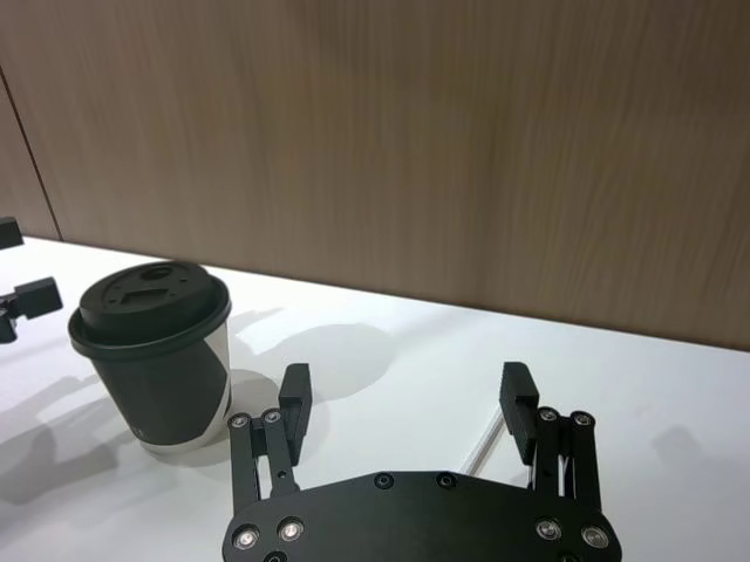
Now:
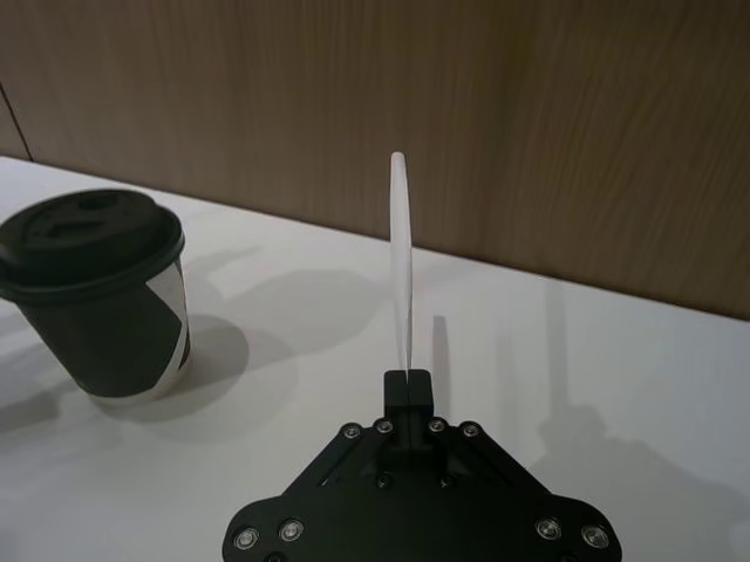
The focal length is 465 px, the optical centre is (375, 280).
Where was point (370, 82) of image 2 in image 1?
[375, 161]
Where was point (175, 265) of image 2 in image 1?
[224, 324]
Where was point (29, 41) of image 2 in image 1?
[73, 139]
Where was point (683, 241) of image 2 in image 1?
[656, 281]
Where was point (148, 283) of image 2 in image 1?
[205, 340]
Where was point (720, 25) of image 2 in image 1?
[657, 107]
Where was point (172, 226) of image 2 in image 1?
[221, 291]
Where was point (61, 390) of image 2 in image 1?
[117, 442]
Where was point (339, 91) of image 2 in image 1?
[348, 169]
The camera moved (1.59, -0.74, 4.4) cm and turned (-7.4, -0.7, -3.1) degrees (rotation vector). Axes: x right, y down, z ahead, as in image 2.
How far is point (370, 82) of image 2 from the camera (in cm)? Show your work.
In image 1: (375, 161)
Lens distortion: small
Corrected for the turn = (375, 161) rotated by (7.4, 0.7, 3.1) degrees = (389, 95)
Shift in x = 389 - 370 = 19 px
Pixels from centre = 389 - 375 = 14 px
Depth = (focal length * move right - pixels from centre * move ahead) / shift = (465 * 1.59 - 14 * 4.4) / 19 = (739.35 - 61.6) / 19 = 677.75 / 19 = 35.7 cm
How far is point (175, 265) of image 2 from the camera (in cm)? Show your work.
In image 1: (224, 324)
Lens distortion: small
Corrected for the turn = (224, 324) rotated by (7.4, 0.7, 3.1) degrees = (230, 256)
Shift in x = 230 - 175 = 55 px
Pixels from centre = 230 - 375 = -145 px
Depth = (focal length * move right - pixels from centre * move ahead) / shift = (465 * 1.59 - (-145) * 4.4) / 55 = (739.35 - (-638)) / 55 = 1377.35 / 55 = 25.0 cm
